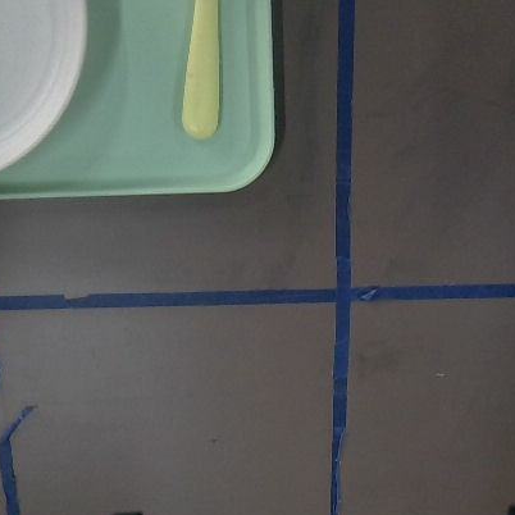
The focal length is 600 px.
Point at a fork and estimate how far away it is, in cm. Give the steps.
Location: (204, 69)
Opposite edges: (186, 69), (219, 69)
Span in pixels = 219 - 186 = 33 px
Real span ≈ 2.0 cm
Distance = focal length × real span / span in pixels = 600 × 2.0 / 33 = 36.4 cm
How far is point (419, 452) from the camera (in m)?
0.446
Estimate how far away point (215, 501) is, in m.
0.449
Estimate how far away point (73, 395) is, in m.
0.420
